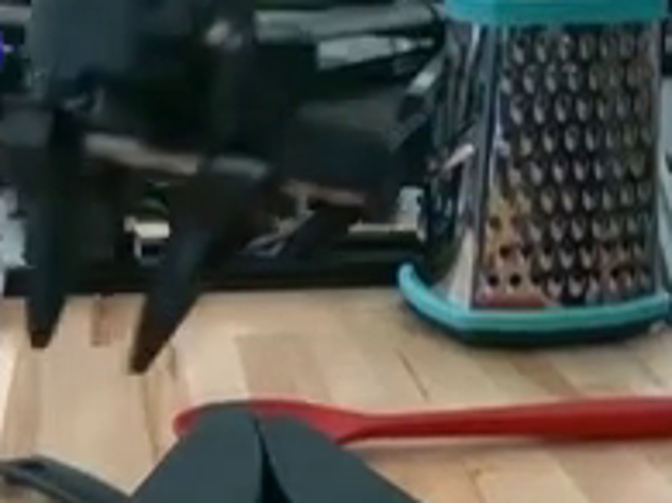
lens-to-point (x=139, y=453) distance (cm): 45.4
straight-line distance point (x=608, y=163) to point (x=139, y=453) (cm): 27.0
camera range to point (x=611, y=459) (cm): 46.5
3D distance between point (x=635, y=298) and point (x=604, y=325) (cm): 2.6
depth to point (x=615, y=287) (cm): 59.0
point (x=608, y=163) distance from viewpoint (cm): 56.8
